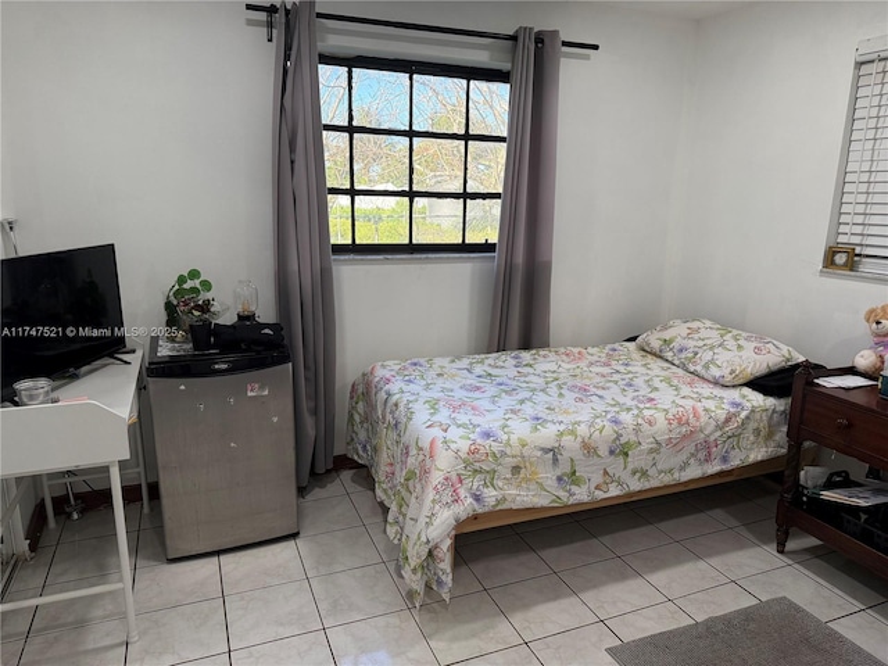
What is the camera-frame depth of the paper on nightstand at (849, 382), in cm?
236.9
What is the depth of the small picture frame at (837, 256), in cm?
277.9
